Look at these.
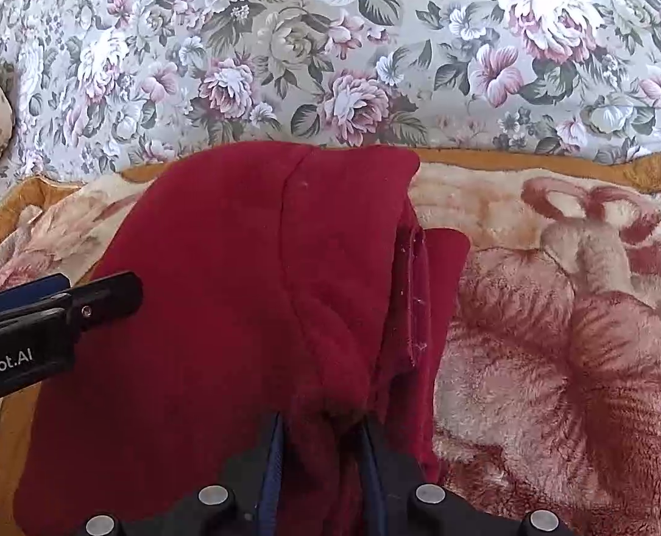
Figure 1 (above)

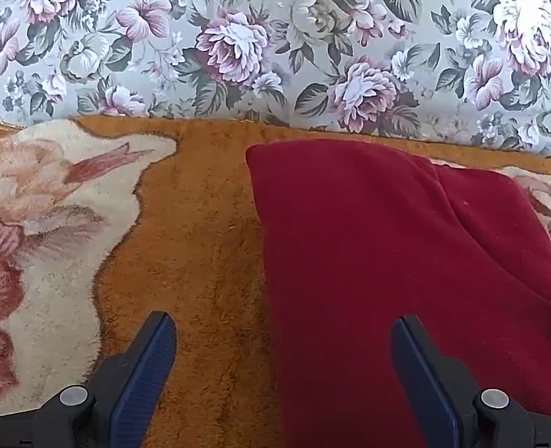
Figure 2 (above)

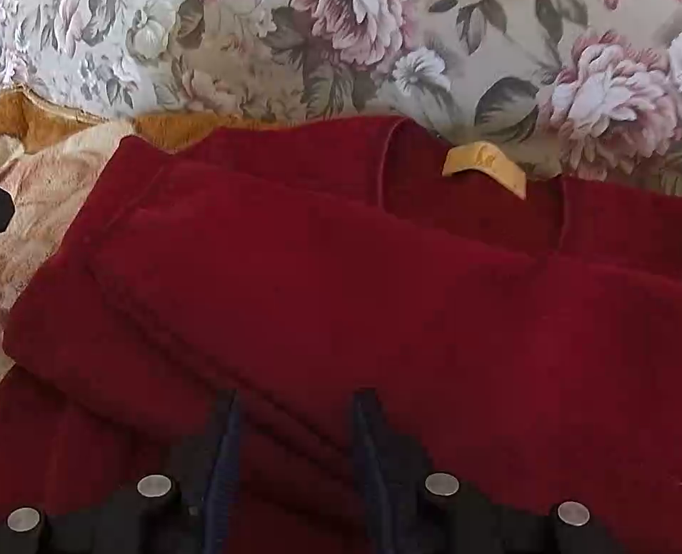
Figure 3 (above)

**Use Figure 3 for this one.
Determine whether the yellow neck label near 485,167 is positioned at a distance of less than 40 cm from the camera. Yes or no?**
Yes

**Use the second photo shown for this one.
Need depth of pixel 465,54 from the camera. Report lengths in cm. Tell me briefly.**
Somewhere near 39.4 cm.

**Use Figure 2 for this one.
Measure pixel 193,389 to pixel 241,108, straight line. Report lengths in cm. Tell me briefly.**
About 31.9 cm.

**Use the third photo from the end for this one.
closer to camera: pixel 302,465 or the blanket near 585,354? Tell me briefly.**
Pixel 302,465, it seems.

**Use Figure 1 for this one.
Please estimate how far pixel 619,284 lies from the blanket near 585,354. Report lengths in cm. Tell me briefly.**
About 6.9 cm.

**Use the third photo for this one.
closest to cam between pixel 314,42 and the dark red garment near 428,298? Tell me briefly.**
Closer: the dark red garment near 428,298

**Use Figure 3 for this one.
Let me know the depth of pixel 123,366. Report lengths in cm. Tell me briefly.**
Around 14.0 cm.

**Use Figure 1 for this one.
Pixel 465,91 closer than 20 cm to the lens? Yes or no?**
No

